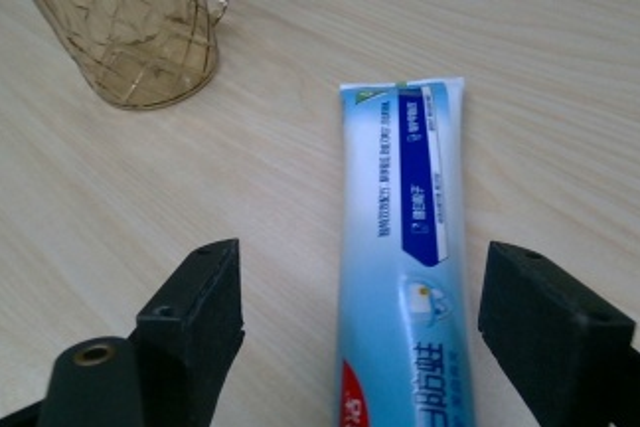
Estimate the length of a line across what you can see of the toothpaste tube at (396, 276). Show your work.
Physical size ≈ 3.7 cm
Edge pixels: (342, 276), (463, 276)
Size in pixels = 463 - 342 = 121 px
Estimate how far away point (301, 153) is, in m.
0.198
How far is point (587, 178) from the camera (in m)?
0.178
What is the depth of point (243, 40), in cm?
25.2
